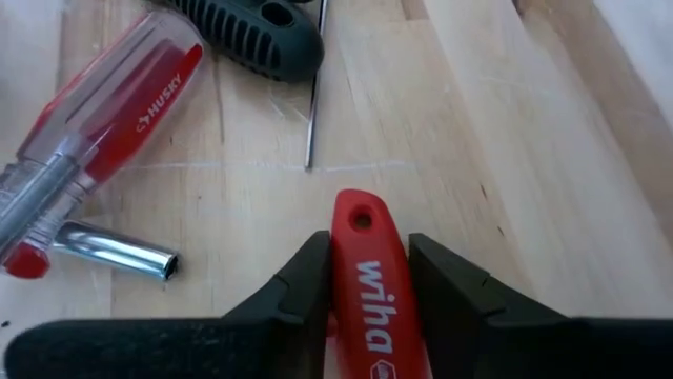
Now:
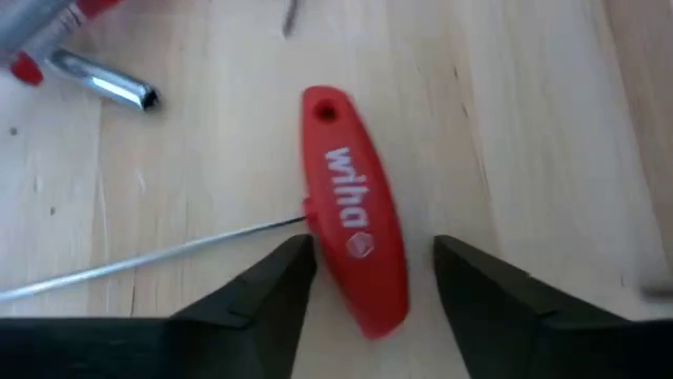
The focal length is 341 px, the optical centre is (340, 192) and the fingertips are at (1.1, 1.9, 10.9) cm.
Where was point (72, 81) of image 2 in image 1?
[78, 257]
